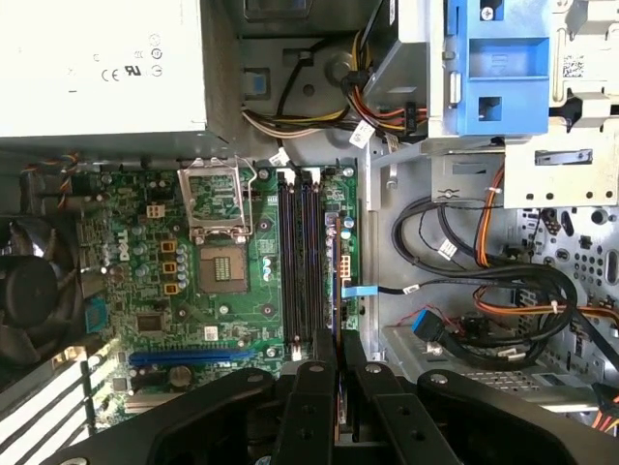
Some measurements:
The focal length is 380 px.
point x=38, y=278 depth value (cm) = 23.6
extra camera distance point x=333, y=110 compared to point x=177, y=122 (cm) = 14.9
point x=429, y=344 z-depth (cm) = 29.6
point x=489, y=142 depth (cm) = 19.2
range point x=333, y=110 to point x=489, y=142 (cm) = 16.6
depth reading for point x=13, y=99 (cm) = 17.6
